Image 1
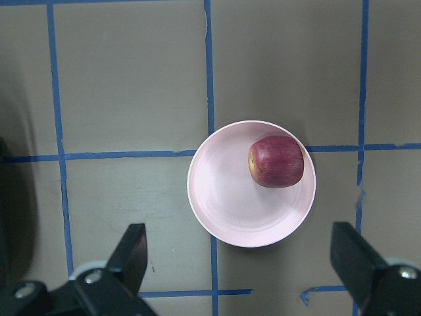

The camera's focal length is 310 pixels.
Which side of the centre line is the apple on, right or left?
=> right
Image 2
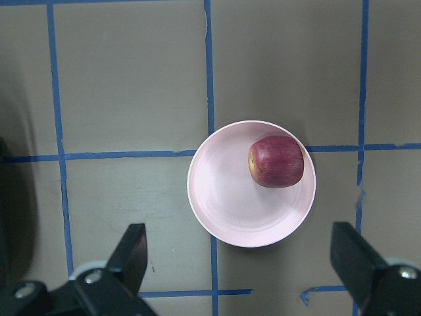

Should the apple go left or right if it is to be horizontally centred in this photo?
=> left
